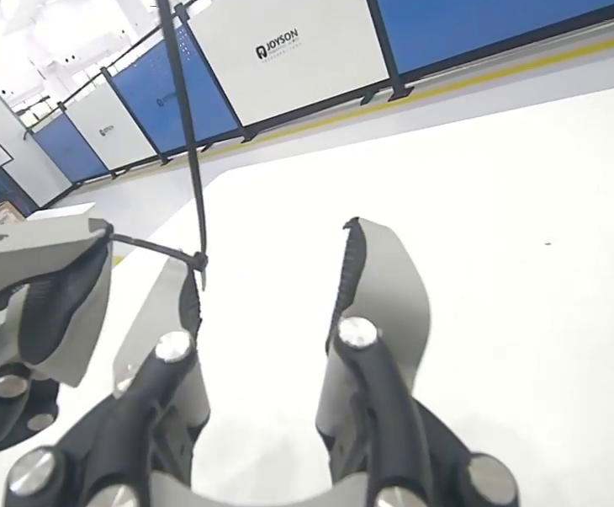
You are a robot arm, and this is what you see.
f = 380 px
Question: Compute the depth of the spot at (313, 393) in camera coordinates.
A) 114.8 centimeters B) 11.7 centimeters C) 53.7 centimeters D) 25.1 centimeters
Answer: D

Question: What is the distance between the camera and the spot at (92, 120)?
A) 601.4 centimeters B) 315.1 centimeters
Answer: B

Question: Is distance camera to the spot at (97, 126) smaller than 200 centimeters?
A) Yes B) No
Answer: B

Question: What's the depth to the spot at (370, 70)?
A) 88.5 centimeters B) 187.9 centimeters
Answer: B

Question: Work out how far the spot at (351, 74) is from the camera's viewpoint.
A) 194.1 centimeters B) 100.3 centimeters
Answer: A

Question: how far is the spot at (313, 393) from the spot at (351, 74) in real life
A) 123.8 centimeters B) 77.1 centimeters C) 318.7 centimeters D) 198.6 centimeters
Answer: D

